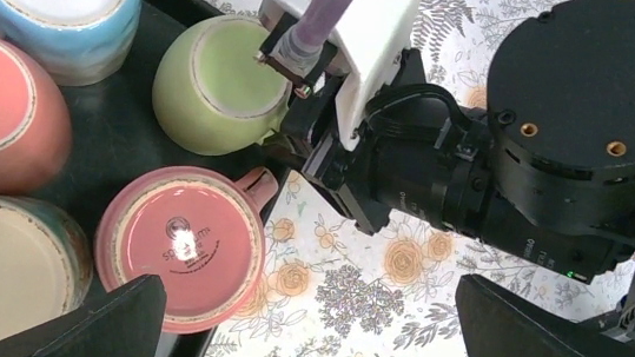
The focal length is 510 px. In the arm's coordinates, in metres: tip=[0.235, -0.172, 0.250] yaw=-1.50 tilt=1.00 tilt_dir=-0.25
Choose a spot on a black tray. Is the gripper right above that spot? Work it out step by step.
Black tray: at (121, 147)
Where the gripper would land: (211, 262)
Gap right in the picture ≈ -0.036 m
Gap up in the picture ≈ 0.076 m
Picture right, in the arm's axes = (cos(yaw), sin(yaw)) = (cos(-1.50), sin(-1.50)) = (0.071, -0.997)
Picture up, in the arm's axes = (-sin(yaw), cos(yaw)) = (0.997, 0.071)
Move = gap right * picture right + gap up * picture up = -0.036 * (0.071, -0.997) + 0.076 * (0.997, 0.071) = (0.073, 0.041) m
New position = tip + move = (0.235, -0.172) + (0.073, 0.041) = (0.308, -0.131) m
Length of the move = sqrt(0.073^2 + 0.041^2) = 0.084 m
Lined up (within 0.02 m)? 0.084 >= 0.02, so no
